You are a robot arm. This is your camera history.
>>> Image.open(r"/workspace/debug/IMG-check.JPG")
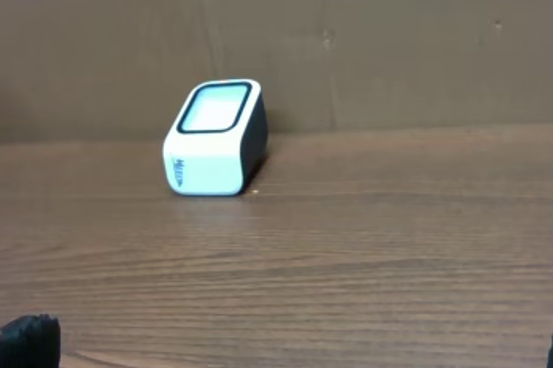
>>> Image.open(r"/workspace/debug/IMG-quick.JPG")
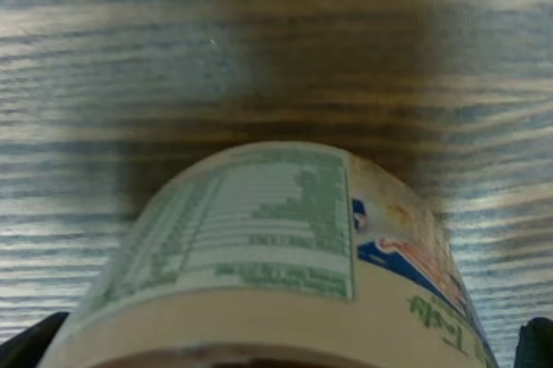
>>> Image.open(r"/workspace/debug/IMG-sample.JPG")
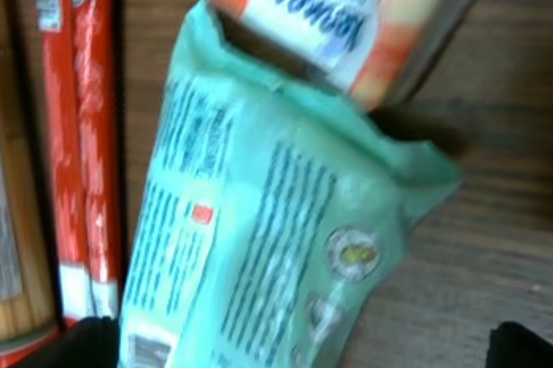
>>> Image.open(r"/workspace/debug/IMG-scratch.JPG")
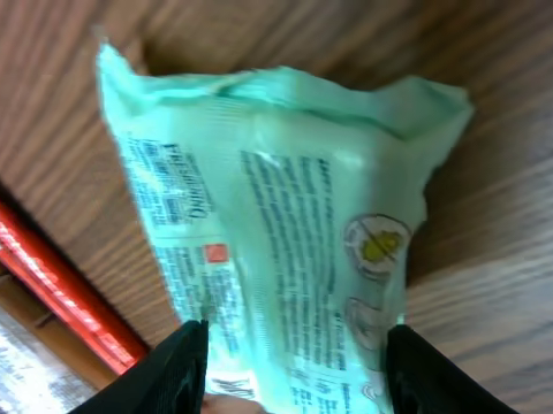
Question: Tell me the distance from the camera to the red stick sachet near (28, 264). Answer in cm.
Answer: 15.3

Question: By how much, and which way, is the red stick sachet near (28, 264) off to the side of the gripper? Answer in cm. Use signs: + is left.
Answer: +11.3

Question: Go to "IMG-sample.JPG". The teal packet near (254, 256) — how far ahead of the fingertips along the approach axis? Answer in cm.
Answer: 3.4

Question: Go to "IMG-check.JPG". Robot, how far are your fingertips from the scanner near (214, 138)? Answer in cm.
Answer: 44.5

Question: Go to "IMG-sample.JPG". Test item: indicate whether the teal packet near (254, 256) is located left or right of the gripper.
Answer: left

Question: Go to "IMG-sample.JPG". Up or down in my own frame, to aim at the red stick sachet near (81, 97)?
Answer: up

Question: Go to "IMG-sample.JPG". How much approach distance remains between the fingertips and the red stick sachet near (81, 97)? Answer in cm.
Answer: 8.1

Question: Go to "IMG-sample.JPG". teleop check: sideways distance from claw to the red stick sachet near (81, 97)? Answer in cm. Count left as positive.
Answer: +7.0

